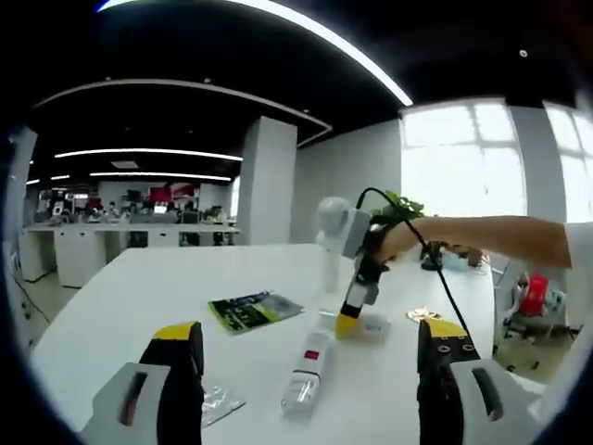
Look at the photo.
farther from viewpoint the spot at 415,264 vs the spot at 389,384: the spot at 415,264
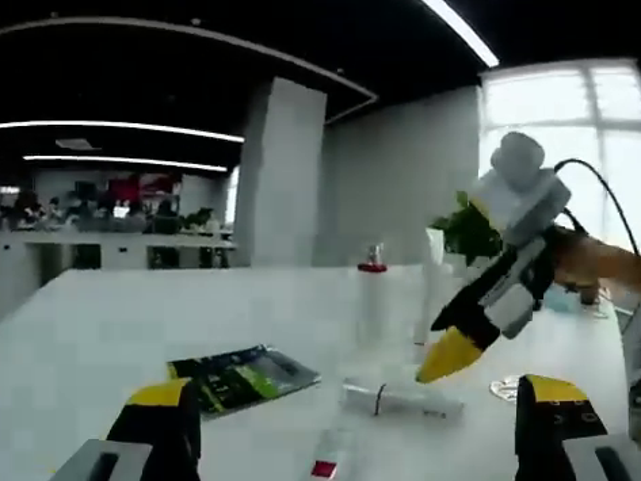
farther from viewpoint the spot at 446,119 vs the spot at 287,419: the spot at 446,119
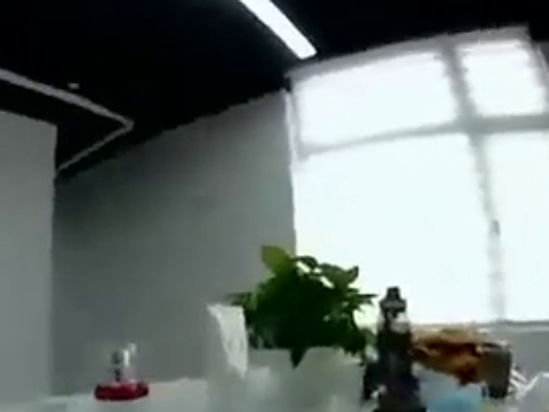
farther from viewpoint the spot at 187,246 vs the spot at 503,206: the spot at 187,246
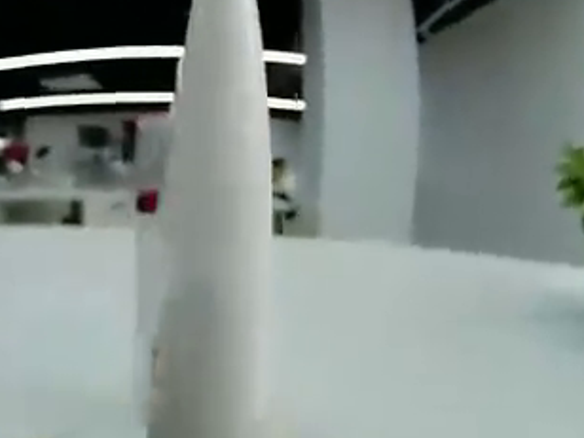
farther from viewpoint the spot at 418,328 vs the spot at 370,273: the spot at 370,273
